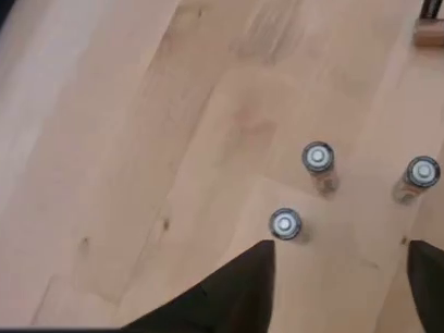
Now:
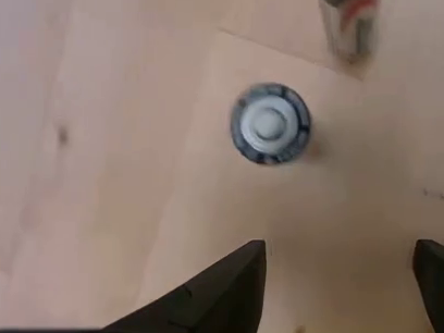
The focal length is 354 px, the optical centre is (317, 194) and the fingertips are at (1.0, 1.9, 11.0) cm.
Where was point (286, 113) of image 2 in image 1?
[291, 220]
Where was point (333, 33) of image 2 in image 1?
[314, 183]
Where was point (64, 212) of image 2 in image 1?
[159, 268]
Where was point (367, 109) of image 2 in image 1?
[332, 216]
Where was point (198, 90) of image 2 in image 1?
[245, 203]
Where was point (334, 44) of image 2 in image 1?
[316, 186]
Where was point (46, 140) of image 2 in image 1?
[155, 226]
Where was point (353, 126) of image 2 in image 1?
[325, 225]
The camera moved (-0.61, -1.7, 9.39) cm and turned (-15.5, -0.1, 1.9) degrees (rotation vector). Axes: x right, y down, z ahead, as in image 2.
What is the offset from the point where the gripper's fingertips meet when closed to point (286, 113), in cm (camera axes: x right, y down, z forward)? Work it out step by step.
Same point in image 1: (291, 220)
Lens distortion: small, but the parallax is too slight for a reliable depth
Estimated depth ≈ 6.0 cm
Right of the camera = (x − centre x) × depth ÷ focal length = (286 − 317) × 6.0 ÷ 354 = -0.5 cm
Down from the camera = (y − centre y) × depth ÷ focal length = (113 − 194) × 6.0 ÷ 354 = -1.4 cm
From the fingertips = (right, down, depth) − fingertips = (-0.5, -1.4, 6.0) − (1.0, 1.9, 11.0) = (-1.5, -3.3, -5.0) cm
If I closed now, would that point be between the fingertips? no
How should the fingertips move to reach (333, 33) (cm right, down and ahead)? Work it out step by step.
Same point in image 1: (314, 183)
Lens distortion: small
Corrected for the turn = (314, 183) rotated by (15.5, 0.1, -1.9) degrees = (312, 84)
Disparity in y = 84 − 33 = 51 px
Pixels from centre = 84 − 194 = -110 px
Depth = (focal length × move down − pixels from centre × move ahead) ÷ disparity = (354 × (-1.7) − (-110) × 9.39) ÷ 51 = (-601.8 − (-1032.9)) ÷ 51 = 431.1 ÷ 51 = 8.5 cm
Right of the camera = (x − centre x) × depth ÷ focal length = (333 − 317) × 8.5 ÷ 354 = 0.4 cm
Down from the camera = (y − centre y) × depth ÷ focal length = (33 − 194) × 8.5 ÷ 354 = -3.9 cm
From the fingertips = (right, down, depth) − fingertips = (0.4, -3.9, 8.5) − (1.0, 1.9, 11.0) = (-0.6, -5.8, -2.5) cm
If I closed now, would that point be between the fingertips? no
